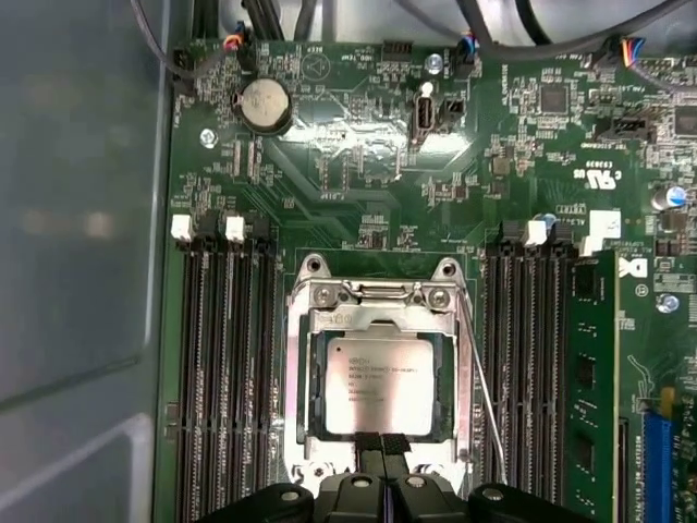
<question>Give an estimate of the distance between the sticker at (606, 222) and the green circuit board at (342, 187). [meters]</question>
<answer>Straight line: 0.113 m.</answer>
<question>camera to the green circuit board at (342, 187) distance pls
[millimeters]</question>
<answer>About 181 mm.</answer>
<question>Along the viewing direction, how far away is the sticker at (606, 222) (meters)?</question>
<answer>Approximately 0.181 m.</answer>
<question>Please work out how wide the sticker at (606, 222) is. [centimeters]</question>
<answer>roughly 1.4 cm</answer>
